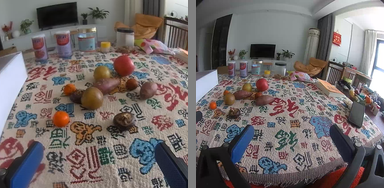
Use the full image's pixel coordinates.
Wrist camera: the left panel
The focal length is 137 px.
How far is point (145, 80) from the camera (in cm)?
38.7
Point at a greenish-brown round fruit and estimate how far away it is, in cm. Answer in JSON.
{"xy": [92, 98], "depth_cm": 27.7}
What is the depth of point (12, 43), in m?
2.336
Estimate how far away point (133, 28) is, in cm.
208.1
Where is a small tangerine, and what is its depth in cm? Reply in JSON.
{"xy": [61, 118], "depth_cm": 25.6}
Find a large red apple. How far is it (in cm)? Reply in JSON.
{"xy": [124, 65], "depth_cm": 38.5}
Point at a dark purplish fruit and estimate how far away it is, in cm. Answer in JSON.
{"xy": [77, 96], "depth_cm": 31.4}
